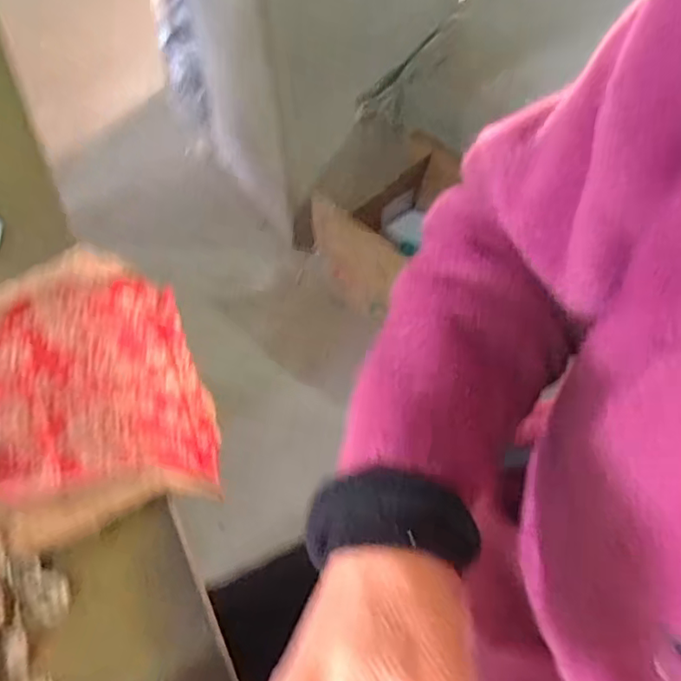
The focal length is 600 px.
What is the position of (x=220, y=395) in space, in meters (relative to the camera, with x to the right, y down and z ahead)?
(-0.277, 0.131, 1.379)

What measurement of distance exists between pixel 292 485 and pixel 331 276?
51.1cm

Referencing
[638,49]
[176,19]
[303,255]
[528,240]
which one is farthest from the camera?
[176,19]

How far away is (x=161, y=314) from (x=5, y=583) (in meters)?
0.24

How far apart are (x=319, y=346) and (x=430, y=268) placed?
1052 mm

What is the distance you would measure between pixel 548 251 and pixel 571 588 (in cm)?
16.0

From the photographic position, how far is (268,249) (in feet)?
5.08

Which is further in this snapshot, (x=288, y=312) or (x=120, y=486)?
(x=288, y=312)

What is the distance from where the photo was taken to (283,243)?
1.52m

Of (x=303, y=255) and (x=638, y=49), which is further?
(x=303, y=255)

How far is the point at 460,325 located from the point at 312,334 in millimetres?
1095

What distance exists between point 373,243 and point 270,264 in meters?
0.50

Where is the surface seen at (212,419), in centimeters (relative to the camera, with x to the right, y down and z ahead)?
(-10.4, 6.6, 48.3)

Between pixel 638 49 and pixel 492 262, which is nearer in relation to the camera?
pixel 638 49

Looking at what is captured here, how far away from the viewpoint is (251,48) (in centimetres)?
128.3

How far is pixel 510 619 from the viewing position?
0.37 metres

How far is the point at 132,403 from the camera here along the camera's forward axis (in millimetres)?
438

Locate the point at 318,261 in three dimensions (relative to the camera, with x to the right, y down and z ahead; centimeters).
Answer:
(-4.8, -16.9, 133.8)

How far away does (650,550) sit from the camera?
225 millimetres

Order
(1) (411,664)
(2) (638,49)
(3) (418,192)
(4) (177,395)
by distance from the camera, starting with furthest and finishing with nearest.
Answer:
1. (3) (418,192)
2. (4) (177,395)
3. (2) (638,49)
4. (1) (411,664)

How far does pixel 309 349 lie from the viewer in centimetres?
137.1

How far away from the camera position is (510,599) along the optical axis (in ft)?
1.22

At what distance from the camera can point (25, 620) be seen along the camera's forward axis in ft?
1.14
